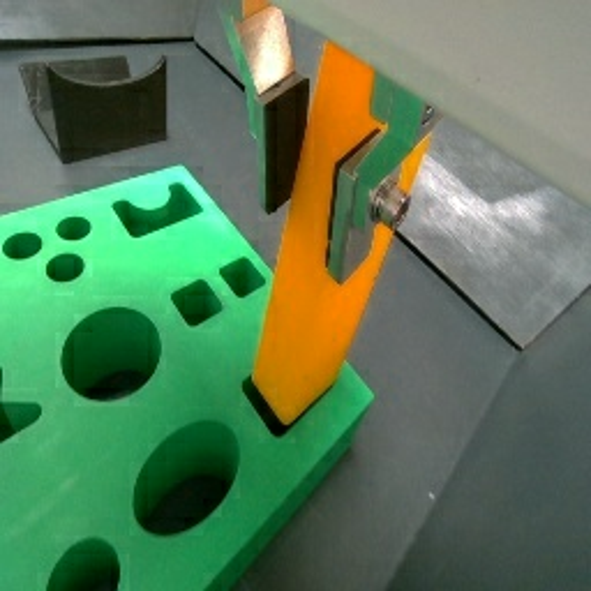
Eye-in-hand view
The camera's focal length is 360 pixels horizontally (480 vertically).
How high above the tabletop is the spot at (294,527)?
0.0cm

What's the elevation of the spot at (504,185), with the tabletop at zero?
7.7cm

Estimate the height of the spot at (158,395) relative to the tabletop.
4.9cm

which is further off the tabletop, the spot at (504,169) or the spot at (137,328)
the spot at (504,169)

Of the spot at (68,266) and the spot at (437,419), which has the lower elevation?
the spot at (437,419)

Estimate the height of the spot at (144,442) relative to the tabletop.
4.9cm

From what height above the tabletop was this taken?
23.3cm

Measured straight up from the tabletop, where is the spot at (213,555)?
4.9cm

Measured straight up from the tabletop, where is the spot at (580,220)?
8.8cm

